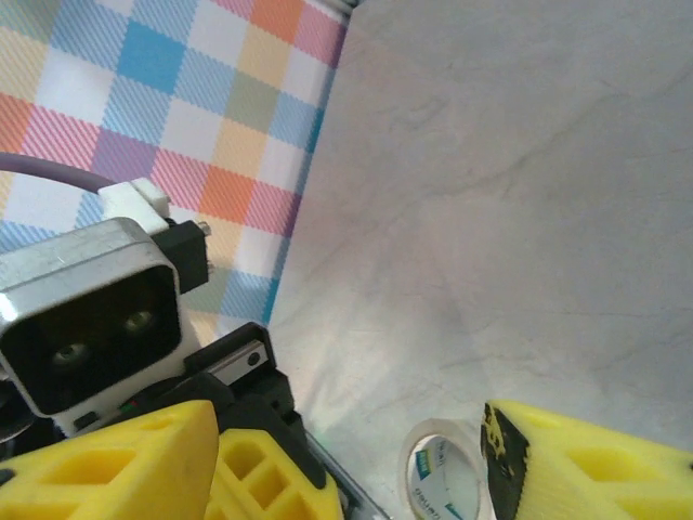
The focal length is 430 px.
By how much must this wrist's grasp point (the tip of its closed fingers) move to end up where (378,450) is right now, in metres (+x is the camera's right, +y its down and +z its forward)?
(0.040, 0.178, 0.386)

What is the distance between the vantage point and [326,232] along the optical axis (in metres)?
0.684

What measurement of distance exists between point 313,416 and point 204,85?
22.62 inches

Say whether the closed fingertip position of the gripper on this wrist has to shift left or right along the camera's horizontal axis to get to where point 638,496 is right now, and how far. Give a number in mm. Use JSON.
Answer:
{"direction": "right", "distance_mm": 38}

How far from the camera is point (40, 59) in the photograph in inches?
24.07

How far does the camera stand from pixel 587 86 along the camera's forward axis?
1.197 feet

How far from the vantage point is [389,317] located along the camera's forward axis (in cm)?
51.4

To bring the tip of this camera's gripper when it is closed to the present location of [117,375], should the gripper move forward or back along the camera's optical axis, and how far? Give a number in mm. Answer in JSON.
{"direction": "forward", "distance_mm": 32}

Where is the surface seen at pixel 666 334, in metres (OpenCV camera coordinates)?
(0.216, 0.048, 0.280)

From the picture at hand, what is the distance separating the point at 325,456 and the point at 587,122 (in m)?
0.481

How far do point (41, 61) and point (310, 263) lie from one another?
49.3cm

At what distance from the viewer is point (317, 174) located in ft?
2.479

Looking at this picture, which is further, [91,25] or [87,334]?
[91,25]

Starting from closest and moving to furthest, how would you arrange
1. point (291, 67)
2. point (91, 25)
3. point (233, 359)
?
point (233, 359)
point (91, 25)
point (291, 67)

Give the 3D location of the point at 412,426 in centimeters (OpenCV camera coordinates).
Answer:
(7.4, 17.3, 44.6)

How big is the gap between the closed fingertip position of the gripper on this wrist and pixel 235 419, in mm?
60

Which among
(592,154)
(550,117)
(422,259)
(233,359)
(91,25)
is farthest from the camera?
(91,25)

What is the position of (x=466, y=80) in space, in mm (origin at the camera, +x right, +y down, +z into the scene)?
(145, -210, 492)

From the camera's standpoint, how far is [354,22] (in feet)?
2.528

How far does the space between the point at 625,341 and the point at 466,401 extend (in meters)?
0.150

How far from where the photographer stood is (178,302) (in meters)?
0.125

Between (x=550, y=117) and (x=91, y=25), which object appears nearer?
(x=550, y=117)

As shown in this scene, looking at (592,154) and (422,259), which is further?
(422,259)

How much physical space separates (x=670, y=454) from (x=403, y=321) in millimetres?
429

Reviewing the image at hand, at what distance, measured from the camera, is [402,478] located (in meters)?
0.378

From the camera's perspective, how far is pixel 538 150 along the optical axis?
0.392 meters

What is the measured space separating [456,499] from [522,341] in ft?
0.508
